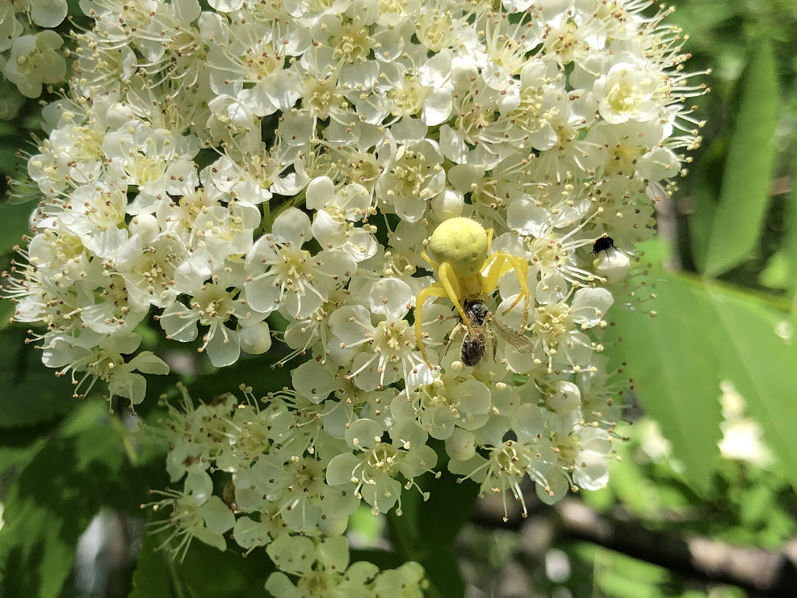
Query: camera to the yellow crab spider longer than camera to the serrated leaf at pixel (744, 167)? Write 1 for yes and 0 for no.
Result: 0
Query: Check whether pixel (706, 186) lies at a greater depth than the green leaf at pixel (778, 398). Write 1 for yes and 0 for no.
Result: 1
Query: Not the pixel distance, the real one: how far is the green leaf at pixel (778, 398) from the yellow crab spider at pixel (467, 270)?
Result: about 7.0 cm
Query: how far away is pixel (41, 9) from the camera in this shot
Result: about 15.0 cm
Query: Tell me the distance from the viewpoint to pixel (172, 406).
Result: about 15.0 cm
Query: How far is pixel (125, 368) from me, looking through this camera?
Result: about 13.8 cm
